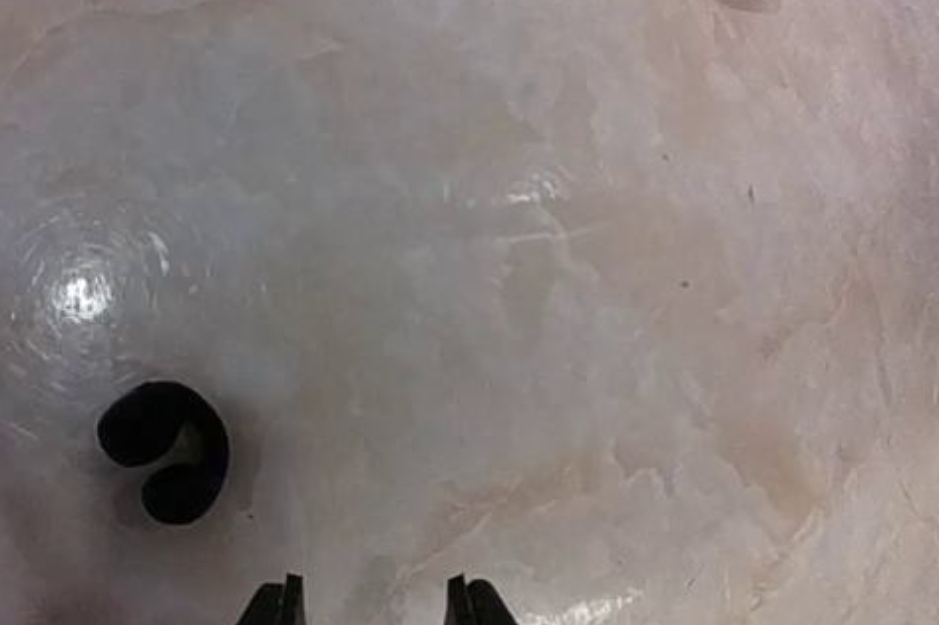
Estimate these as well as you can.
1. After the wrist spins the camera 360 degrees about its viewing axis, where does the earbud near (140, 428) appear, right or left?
Left
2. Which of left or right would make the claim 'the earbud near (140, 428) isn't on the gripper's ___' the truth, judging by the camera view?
Right
